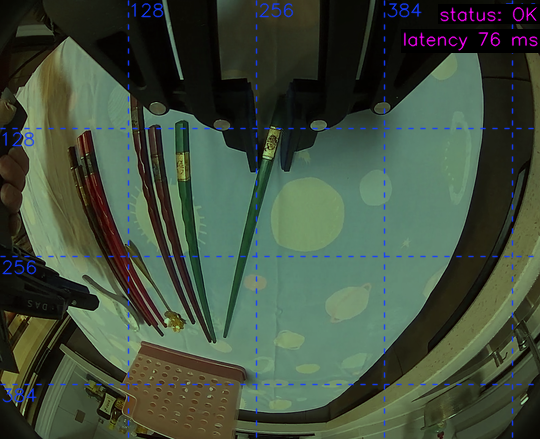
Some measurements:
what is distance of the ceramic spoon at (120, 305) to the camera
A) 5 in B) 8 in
B)
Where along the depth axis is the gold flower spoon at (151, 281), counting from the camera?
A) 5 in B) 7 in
B)
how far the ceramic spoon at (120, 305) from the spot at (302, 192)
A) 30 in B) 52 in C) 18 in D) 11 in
D)
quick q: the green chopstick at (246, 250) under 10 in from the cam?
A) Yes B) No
A)
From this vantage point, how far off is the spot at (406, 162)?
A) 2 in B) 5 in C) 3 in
B)
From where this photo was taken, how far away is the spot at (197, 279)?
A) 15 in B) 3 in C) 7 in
C)
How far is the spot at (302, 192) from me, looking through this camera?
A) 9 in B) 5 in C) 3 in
B)
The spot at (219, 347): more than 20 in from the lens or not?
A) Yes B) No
B)
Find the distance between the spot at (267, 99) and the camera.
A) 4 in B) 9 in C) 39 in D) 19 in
A)
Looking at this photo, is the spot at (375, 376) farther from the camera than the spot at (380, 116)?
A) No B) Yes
B)
